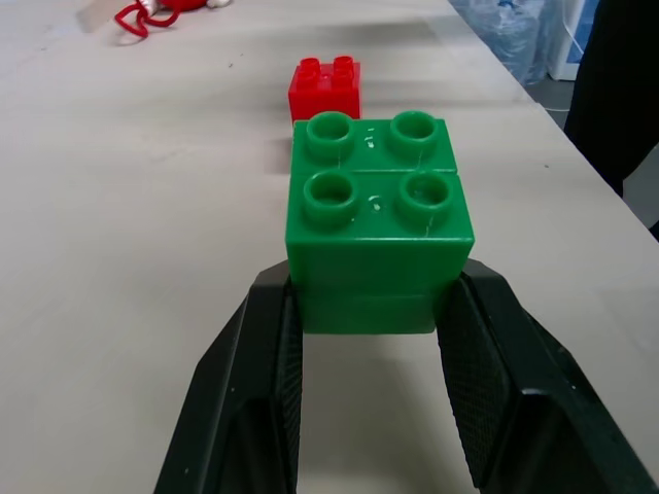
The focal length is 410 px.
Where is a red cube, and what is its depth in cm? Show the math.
Pixel: (324, 89)
Opposite edges: (288, 91), (359, 87)
Size in pixels = sqrt((359 - 288)^2 + (91 - 87)^2) = 71 px
Real size ≈ 3.2 cm
Distance = focal length * real size / size in pixels = 410 * 3.2 / 71 = 18.5 cm
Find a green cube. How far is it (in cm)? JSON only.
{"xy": [375, 221], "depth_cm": 7.4}
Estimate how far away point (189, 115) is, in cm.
24.0
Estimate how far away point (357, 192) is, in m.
0.074
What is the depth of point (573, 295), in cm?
12.8
